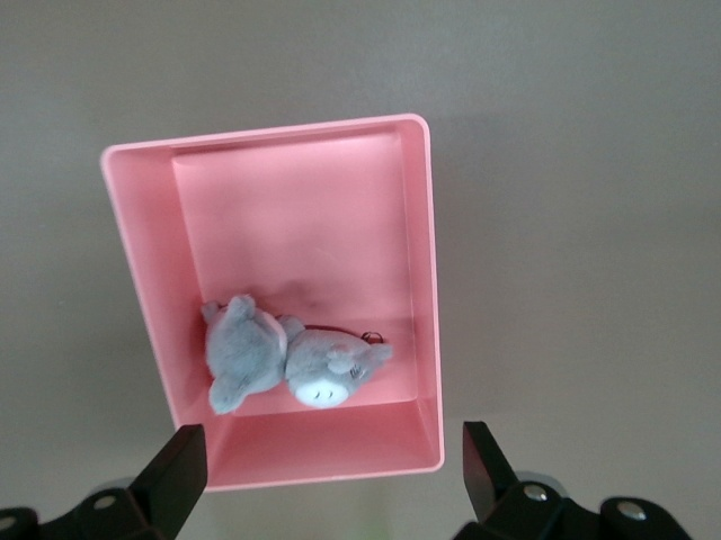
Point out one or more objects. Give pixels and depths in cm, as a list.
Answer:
- white snout (322,393): 40.7 cm
- pink bin (293,203): 42.5 cm

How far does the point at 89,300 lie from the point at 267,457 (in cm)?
24.7

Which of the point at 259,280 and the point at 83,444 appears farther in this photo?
the point at 83,444

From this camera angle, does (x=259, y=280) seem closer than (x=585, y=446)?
Yes

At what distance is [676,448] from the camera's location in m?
0.53

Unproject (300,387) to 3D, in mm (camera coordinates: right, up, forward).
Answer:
(-60, -110, 414)

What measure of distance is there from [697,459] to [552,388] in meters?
0.22

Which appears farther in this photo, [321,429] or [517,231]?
[321,429]

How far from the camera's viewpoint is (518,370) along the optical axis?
487 mm

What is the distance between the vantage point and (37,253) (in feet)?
1.43

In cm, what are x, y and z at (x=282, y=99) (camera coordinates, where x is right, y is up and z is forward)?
(-7.3, 15.6, 39.3)

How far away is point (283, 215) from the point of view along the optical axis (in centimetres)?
42.8

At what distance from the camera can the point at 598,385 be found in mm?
496

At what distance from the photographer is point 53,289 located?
1.471 ft

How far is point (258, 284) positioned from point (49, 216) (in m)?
0.21

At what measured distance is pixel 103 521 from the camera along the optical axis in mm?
96

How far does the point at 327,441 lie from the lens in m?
0.46

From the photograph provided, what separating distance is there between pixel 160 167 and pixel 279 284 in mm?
157
